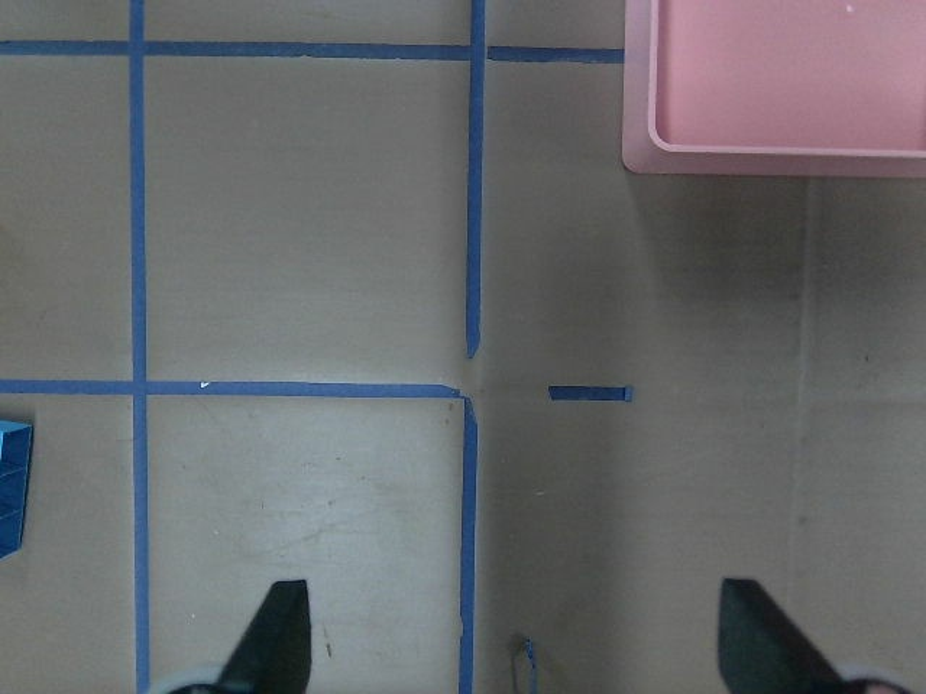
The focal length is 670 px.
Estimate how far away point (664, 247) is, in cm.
48.2
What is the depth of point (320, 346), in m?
0.49
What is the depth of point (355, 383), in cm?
48.8
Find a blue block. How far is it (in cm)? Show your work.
Location: (15, 434)
Endpoints: (15, 422), (15, 550)
Size in the image = 550 - 422 = 128 px
Real size: about 9.6 cm
Depth = focal length * real size / size in the image = 670 * 9.6 / 128 = 50.2 cm
